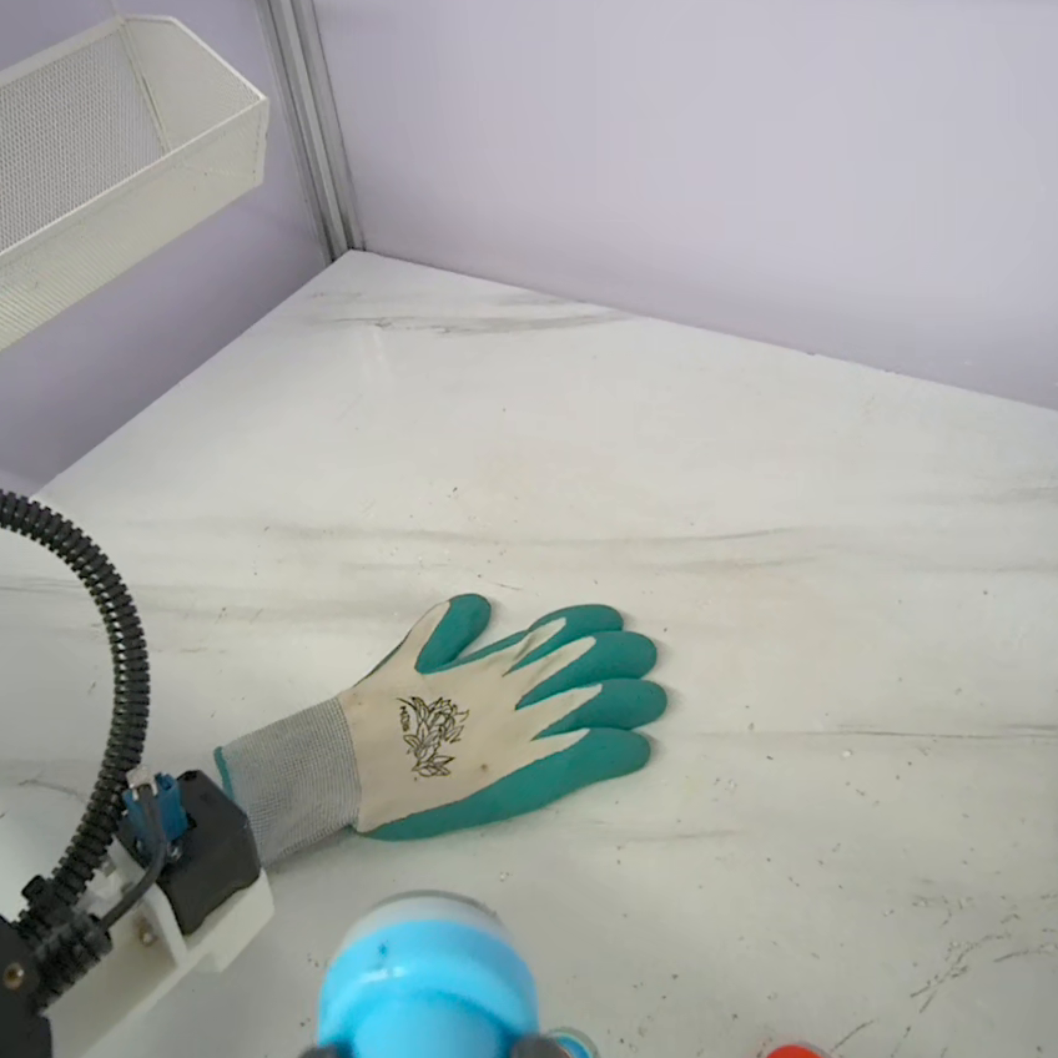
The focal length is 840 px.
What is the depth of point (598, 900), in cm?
36.2
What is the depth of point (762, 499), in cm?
49.5
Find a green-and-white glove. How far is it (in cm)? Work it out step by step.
Location: (465, 736)
Edge pixels: (408, 635), (480, 824)
Span in pixels = sqrt((480 - 408)**2 + (824 - 635)**2) = 202 px
Real span ~ 10.7 cm
Distance from the camera = focal length * real span / span in pixels = 840 * 10.7 / 202 = 44.5 cm
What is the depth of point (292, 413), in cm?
64.6
